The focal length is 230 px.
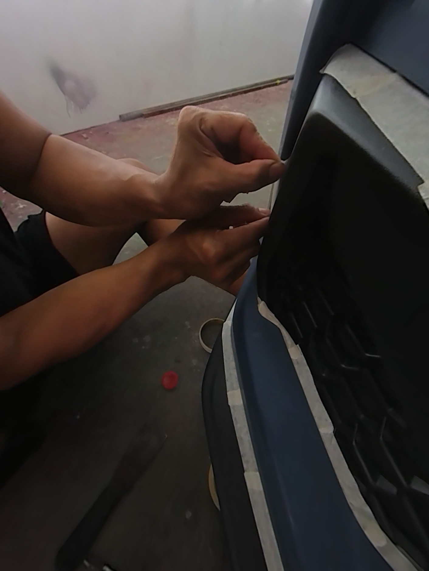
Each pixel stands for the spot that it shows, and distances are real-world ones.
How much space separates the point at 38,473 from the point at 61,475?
0.04 meters

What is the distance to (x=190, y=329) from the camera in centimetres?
54.8

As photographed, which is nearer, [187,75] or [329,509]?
[329,509]

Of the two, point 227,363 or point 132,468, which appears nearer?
point 227,363

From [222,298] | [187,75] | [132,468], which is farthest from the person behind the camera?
[187,75]

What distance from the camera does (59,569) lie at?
0.29 meters

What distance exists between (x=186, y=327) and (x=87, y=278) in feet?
1.01

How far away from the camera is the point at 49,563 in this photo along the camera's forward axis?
28.5 cm

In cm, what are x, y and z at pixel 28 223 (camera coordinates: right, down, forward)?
(-35.7, -11.9, 43.7)

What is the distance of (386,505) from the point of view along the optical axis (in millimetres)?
166

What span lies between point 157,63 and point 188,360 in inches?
65.82

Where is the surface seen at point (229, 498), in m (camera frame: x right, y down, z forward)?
(0.015, 0.215, 0.230)

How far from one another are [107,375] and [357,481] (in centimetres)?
45.5

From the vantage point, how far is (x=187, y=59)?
54.62 inches

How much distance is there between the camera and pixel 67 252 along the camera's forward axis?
1.345 ft

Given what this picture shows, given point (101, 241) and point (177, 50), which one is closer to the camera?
point (101, 241)

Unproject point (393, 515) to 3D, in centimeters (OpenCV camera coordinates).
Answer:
(12.7, 16.4, 16.2)

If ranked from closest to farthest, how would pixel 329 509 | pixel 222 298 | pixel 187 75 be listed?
pixel 329 509
pixel 222 298
pixel 187 75

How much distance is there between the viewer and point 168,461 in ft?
1.31

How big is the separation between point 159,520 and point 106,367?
275 millimetres

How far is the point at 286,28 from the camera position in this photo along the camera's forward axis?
1.58m

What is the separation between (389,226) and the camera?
123mm

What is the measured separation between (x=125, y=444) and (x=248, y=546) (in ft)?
0.93
